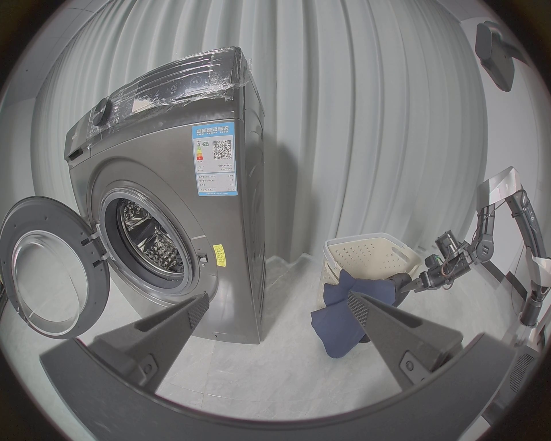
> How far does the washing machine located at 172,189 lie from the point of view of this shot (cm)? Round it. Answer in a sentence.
From the lens, the washing machine located at 172,189 is about 23cm away.
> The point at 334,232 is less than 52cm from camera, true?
Nope
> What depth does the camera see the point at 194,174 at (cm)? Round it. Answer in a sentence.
Looking through the camera, the point at 194,174 is about 21cm away.
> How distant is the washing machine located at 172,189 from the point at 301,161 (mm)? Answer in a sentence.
The point at 301,161 and the washing machine located at 172,189 sit about 589mm from each other.
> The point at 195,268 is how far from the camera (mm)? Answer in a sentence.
The camera sees the point at 195,268 at a depth of 307mm.
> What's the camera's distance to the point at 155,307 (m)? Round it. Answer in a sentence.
The point at 155,307 lies at roughly 0.41m from the camera.
